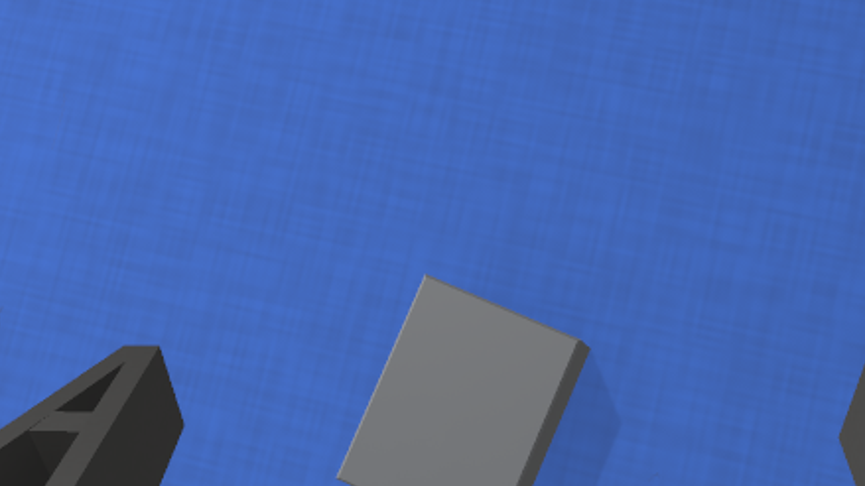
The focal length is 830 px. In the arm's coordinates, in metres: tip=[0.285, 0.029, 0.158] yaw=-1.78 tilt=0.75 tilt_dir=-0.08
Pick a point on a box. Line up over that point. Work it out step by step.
Box: at (464, 412)
Going straight down, the gripper lands at: (579, 379)
Error right in the picture ≈ -0.029 m
Error up in the picture ≈ -0.008 m
Picture right, in the arm's axes = (cos(yaw), sin(yaw)) = (cos(-1.78), sin(-1.78)) = (-0.208, -0.978)
Picture up, in the arm's axes = (-sin(yaw), cos(yaw)) = (0.978, -0.208)
Move = error right × picture right + error up × picture up = -0.029 × (-0.208, -0.978) + (-0.008) × (0.978, -0.208) = (-0.002, 0.030) m
New position = tip + move = (0.285, 0.029) + (-0.002, 0.030) = (0.283, 0.059) m
Distance to move = √((-0.002)² + 0.030²) = 0.030 m
Lined up before the move (within 0.02 m)? 0.030 ≥ 0.02, so no
